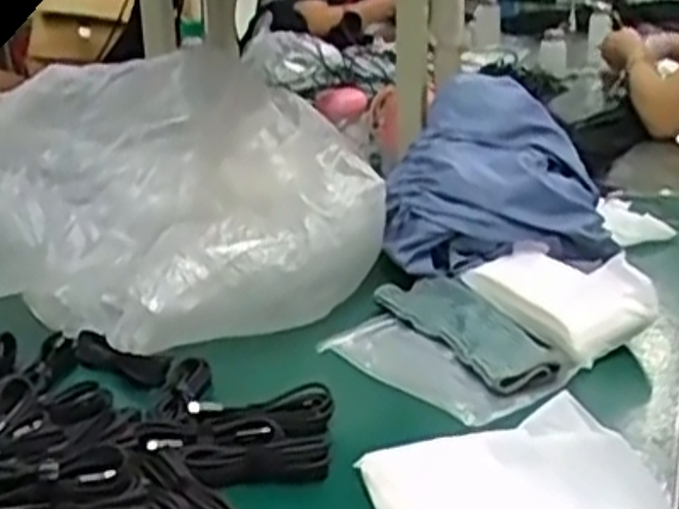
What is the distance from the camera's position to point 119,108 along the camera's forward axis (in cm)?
107.2

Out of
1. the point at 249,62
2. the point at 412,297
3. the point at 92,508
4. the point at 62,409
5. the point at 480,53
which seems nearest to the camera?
the point at 92,508

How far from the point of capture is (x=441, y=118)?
1038mm

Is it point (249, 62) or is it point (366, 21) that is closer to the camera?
point (249, 62)

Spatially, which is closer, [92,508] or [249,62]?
[92,508]

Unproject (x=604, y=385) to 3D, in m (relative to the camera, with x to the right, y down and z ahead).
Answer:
(0.225, 0.111, 0.833)

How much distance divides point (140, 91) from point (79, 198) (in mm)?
138

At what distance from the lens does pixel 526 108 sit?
0.994 meters

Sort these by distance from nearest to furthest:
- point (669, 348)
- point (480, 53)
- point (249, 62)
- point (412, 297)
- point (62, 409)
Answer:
point (62, 409) → point (669, 348) → point (412, 297) → point (249, 62) → point (480, 53)

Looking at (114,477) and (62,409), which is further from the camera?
(62,409)

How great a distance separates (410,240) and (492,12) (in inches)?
46.31

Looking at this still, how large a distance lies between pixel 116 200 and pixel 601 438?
0.572 meters

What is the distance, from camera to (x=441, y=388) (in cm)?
81.3

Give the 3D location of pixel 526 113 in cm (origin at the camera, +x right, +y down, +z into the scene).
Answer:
(18.9, -14.2, 99.3)

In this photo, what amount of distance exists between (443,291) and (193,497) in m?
0.391

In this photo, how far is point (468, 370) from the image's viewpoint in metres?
0.835

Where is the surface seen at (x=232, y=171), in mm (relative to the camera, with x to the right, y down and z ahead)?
(-108, -84, 992)

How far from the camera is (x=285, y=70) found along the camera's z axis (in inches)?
72.70

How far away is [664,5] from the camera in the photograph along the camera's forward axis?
2237 mm

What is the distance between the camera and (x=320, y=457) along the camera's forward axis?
714mm

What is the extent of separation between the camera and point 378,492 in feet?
2.204

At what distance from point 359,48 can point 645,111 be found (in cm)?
78.5

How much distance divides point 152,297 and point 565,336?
13.95 inches
